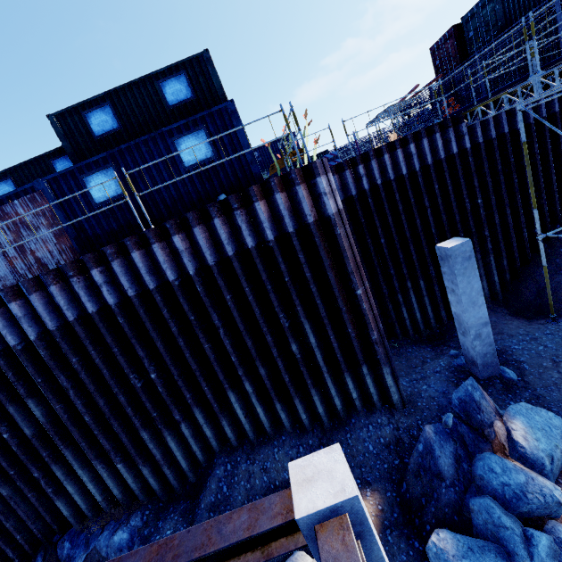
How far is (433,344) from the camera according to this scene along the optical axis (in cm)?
1159

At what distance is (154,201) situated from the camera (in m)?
8.58

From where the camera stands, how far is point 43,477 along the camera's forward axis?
7519 mm

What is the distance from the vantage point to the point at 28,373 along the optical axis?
6980mm

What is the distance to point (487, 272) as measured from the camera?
38.6 feet

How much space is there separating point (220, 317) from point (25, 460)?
6321 mm

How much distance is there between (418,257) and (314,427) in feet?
25.0

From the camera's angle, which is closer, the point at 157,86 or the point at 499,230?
the point at 157,86

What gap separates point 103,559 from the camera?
23.0 feet

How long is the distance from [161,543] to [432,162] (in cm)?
1238

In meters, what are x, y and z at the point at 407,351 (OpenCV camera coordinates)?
(5.01, 2.78, 11.33)

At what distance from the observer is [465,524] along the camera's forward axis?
534 cm

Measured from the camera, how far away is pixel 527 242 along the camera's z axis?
11462mm

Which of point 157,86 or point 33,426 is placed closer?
point 33,426

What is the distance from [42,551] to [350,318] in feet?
35.1

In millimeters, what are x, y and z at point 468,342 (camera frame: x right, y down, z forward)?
(5421, 1764, 8243)

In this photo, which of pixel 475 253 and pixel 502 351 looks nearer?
pixel 502 351

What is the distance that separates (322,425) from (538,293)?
1020 cm

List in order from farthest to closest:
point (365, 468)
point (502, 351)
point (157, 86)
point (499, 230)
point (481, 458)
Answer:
point (499, 230), point (157, 86), point (502, 351), point (365, 468), point (481, 458)

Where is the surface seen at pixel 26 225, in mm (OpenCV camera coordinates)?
(-7487, -1639, 8390)

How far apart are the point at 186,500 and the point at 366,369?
235 inches

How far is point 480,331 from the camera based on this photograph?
26.2ft

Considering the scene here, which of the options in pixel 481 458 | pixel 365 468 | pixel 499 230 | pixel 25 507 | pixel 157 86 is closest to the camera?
pixel 481 458
